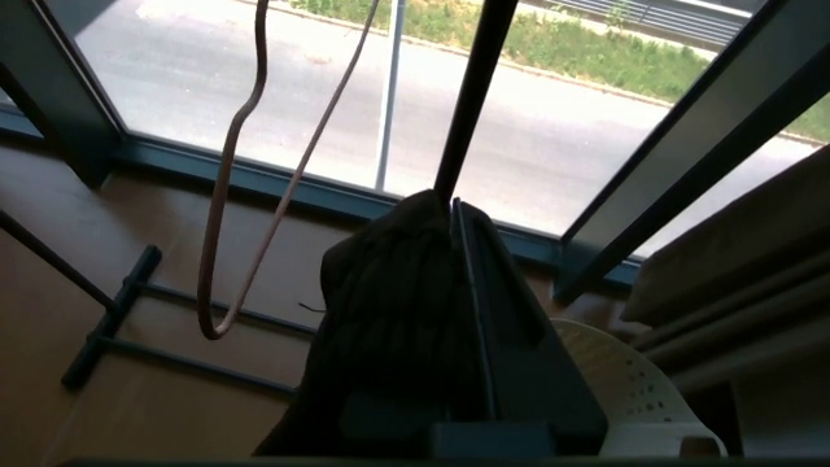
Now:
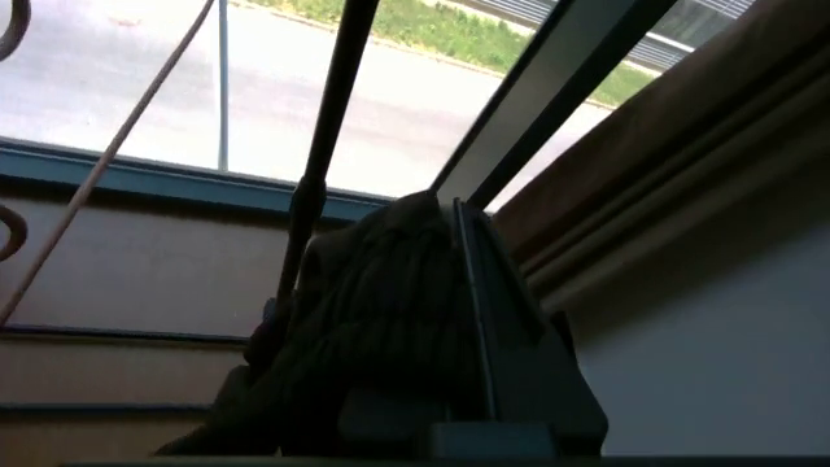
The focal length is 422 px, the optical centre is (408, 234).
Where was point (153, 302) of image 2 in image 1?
[308, 300]
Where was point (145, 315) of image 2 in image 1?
[301, 310]
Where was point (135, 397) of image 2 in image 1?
[282, 379]
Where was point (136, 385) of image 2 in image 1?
[285, 369]
